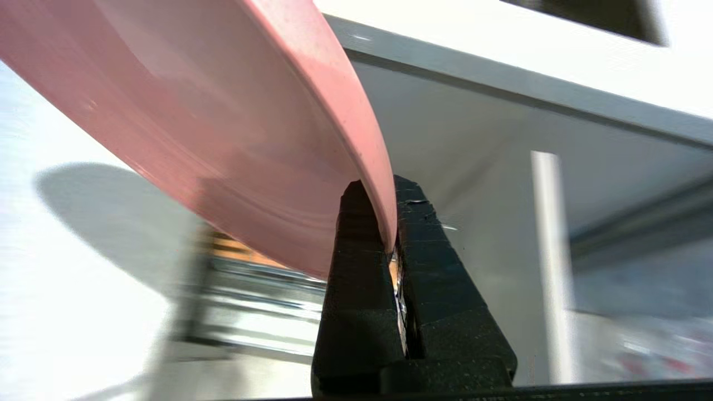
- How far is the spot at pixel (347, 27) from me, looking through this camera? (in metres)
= 0.381
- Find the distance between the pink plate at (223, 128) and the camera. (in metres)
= 0.197
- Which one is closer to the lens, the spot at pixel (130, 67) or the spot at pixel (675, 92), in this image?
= spot at pixel (130, 67)
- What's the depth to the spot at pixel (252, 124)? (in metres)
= 0.182
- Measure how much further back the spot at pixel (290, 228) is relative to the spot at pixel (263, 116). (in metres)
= 0.040
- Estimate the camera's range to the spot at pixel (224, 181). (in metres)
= 0.222
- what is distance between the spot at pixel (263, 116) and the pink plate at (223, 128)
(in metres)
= 0.037
